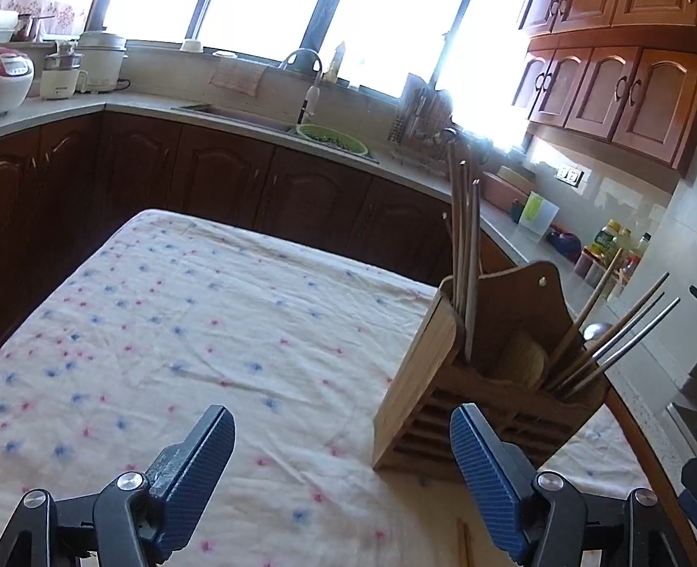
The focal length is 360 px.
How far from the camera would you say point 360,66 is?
159.7 centimetres

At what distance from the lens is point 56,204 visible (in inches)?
36.98

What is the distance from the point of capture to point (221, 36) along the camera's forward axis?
155.1 centimetres

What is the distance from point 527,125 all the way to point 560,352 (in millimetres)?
1998

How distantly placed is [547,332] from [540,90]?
1.618 meters

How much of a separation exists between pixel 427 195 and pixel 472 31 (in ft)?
3.946

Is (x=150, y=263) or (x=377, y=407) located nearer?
(x=377, y=407)

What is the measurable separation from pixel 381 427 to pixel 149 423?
180 mm

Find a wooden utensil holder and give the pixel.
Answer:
(481, 398)

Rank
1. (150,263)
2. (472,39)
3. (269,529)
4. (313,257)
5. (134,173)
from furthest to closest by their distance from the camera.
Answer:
1. (472,39)
2. (134,173)
3. (313,257)
4. (150,263)
5. (269,529)

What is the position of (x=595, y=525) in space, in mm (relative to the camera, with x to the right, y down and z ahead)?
(58, 54, 55)

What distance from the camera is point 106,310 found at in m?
0.292

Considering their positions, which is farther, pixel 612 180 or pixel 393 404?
pixel 612 180

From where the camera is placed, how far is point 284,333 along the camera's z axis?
14.33 inches

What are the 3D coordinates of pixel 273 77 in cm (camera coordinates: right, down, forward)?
(-34.5, -98.5, 151.3)

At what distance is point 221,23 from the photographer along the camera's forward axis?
1.516 meters

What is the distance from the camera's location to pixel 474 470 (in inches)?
3.48

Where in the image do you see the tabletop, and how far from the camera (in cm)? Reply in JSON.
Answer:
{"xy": [132, 339], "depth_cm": 27.7}

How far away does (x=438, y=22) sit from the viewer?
5.141ft
